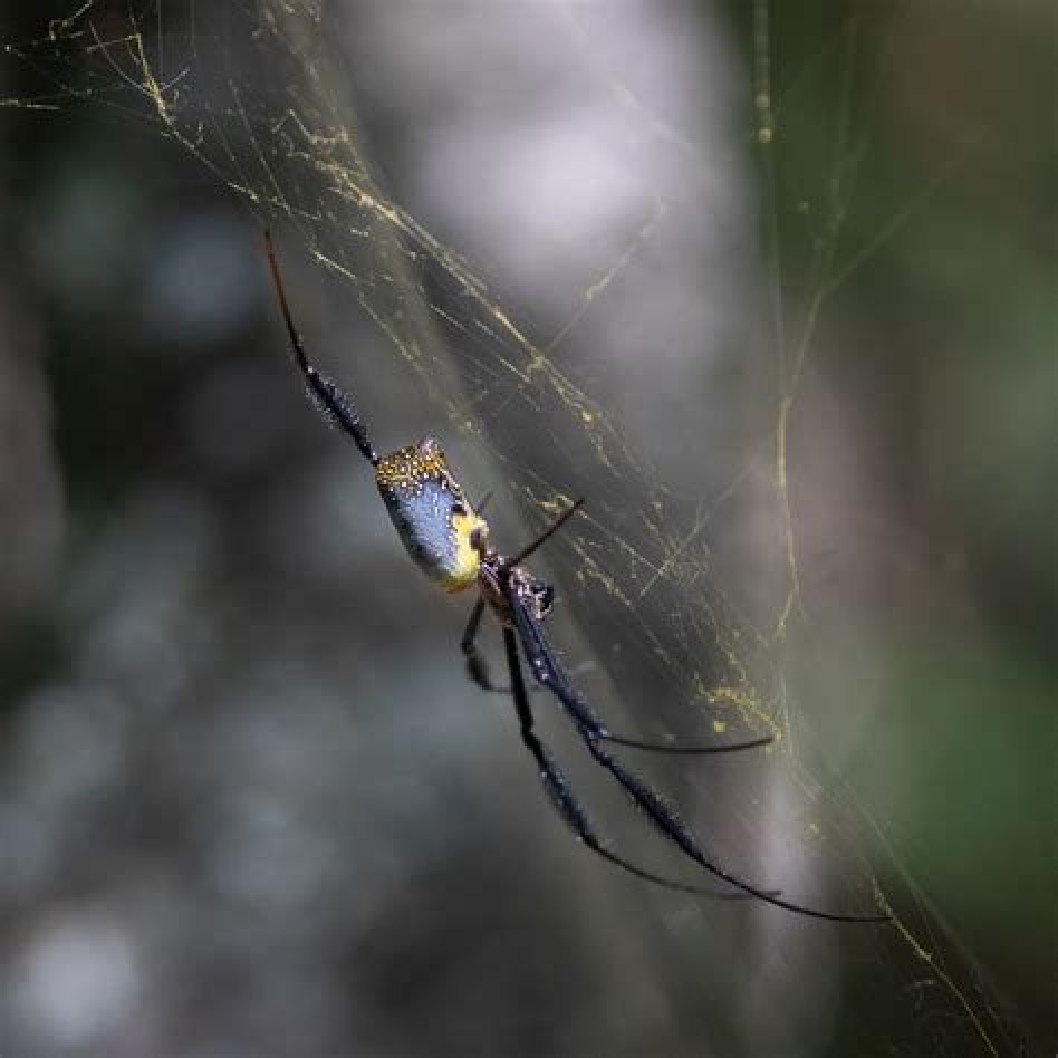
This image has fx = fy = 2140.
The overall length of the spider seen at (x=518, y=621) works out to twelve centimetres.
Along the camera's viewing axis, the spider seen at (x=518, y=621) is thirty centimetres out.
